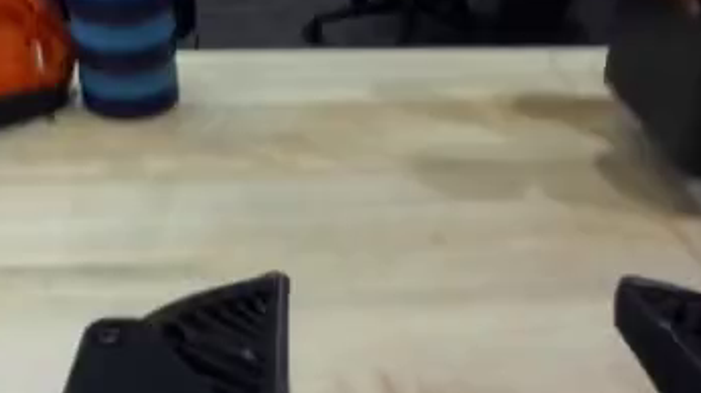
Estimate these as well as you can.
Where along the depth axis is point (53,179), counting from the camera, in millimeters?
484 millimeters.
Point (244,43) is how far from the camera, in millimeters?
Approximately 2609 millimeters.
From this vantage point, how far off is point (466,152), in millimeters?
Approximately 549 millimeters.
